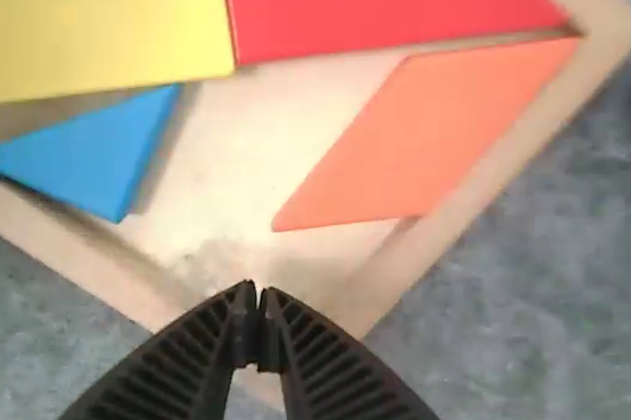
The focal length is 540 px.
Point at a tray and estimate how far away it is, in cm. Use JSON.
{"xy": [50, 244], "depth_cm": 13.0}
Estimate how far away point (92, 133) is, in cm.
12.5
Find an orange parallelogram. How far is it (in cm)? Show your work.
Position in the image: (430, 132)
Edge pixels: (377, 91), (467, 172)
Size in pixels = √((467 − 377)² + (172 − 91)²) = 121 px
Actual size ≈ 2.9 cm
Depth = focal length × actual size / size in pixels = 540 × 2.9 / 121 = 12.9 cm
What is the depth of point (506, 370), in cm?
15.1
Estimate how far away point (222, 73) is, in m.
0.120
